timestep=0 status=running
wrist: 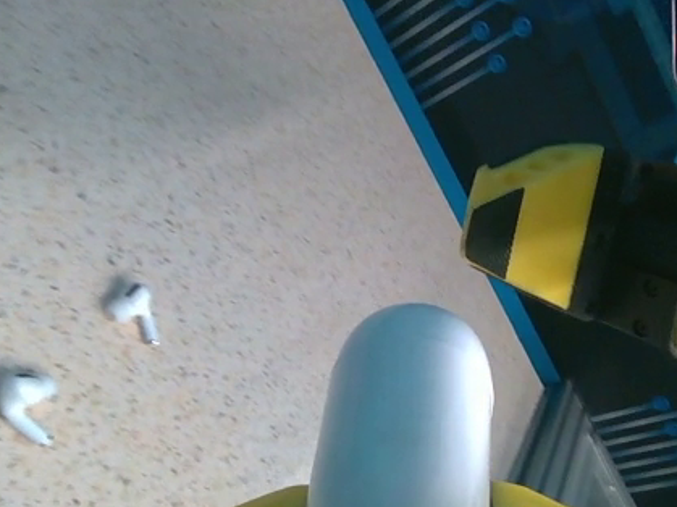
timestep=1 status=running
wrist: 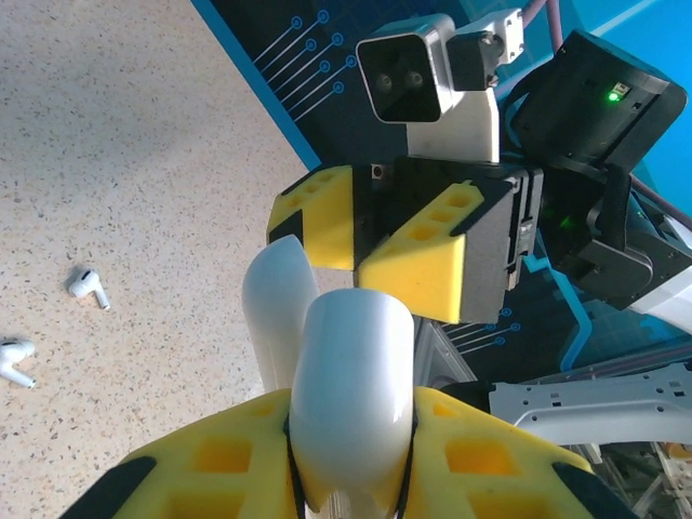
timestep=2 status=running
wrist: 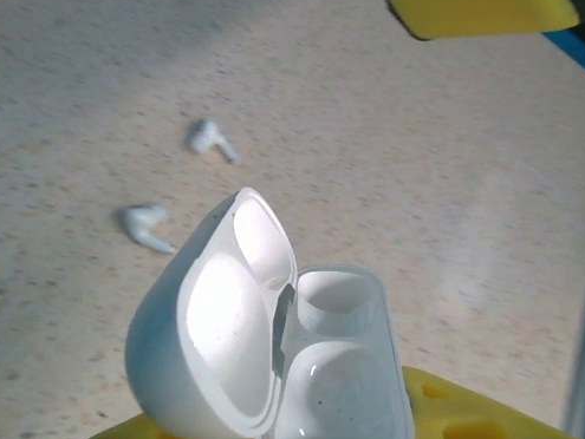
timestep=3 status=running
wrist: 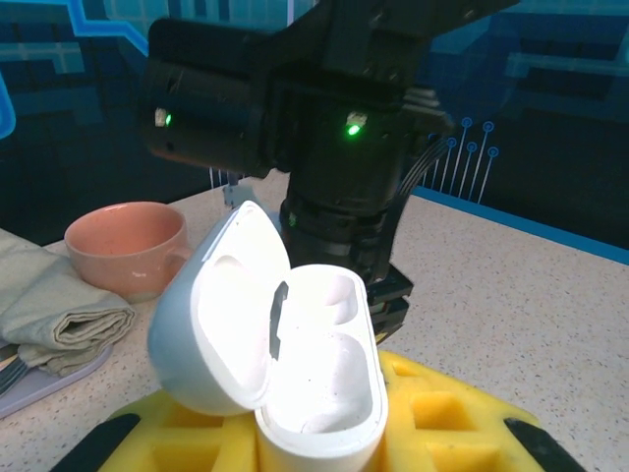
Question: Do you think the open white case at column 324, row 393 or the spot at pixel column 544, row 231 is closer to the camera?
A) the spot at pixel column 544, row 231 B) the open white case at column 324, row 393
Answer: B

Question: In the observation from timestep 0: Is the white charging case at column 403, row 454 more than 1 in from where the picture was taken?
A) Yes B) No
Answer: A

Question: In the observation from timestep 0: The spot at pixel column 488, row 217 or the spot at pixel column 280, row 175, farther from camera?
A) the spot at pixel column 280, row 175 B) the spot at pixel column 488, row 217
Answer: A

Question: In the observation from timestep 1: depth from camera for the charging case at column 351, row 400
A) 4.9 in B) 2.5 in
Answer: B

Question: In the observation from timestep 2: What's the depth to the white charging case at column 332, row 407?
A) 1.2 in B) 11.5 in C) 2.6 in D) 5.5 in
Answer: C

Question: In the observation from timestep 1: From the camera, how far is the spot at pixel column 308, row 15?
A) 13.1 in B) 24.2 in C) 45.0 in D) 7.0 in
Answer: B

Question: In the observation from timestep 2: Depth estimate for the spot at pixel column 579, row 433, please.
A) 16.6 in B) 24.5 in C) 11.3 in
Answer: C

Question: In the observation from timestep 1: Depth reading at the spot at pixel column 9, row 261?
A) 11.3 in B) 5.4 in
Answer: A

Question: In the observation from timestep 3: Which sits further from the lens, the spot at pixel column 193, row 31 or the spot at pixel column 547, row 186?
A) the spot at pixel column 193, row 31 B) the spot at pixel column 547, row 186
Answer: B

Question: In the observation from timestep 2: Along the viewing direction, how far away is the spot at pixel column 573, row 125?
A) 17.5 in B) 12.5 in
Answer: A

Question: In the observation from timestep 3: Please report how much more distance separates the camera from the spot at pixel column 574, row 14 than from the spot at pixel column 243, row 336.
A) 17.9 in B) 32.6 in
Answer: A

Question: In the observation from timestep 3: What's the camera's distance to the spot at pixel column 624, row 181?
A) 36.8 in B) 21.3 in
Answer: B

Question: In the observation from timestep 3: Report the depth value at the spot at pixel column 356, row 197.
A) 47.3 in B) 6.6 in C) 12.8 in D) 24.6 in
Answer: B

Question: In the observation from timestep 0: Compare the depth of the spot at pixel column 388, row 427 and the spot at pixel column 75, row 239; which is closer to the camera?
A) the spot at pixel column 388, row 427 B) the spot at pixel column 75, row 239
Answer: A

